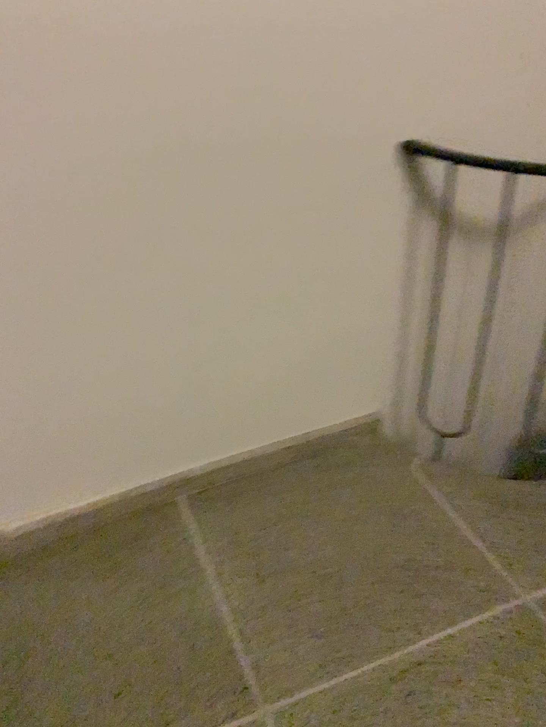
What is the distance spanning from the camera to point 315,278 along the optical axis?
1630 millimetres

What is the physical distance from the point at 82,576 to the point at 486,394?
147 cm

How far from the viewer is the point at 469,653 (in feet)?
4.44

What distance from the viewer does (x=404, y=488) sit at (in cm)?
178

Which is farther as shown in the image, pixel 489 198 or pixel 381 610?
pixel 489 198

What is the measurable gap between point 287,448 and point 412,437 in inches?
17.7

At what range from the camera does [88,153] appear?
4.10 ft

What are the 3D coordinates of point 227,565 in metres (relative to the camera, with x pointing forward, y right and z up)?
(1.58, -0.12, -0.55)

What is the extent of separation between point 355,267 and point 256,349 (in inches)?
14.0

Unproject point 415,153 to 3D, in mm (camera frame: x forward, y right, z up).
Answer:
(1551, 368, 520)

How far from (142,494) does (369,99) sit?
1.23 m

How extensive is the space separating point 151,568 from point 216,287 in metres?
0.75

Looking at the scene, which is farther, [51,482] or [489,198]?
[489,198]

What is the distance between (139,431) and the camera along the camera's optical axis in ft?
5.45

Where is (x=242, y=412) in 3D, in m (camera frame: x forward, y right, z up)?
(1.77, -0.09, -0.16)

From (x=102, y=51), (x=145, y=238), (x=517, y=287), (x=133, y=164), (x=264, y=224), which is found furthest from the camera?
(x=517, y=287)

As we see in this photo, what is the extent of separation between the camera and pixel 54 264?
134 cm

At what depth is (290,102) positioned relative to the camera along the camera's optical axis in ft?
4.46

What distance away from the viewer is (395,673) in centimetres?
132

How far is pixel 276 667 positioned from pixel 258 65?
1315 mm

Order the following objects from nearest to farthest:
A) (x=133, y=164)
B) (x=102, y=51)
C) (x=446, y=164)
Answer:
(x=102, y=51) → (x=133, y=164) → (x=446, y=164)

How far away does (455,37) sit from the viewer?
144cm

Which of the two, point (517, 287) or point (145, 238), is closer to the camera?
point (145, 238)
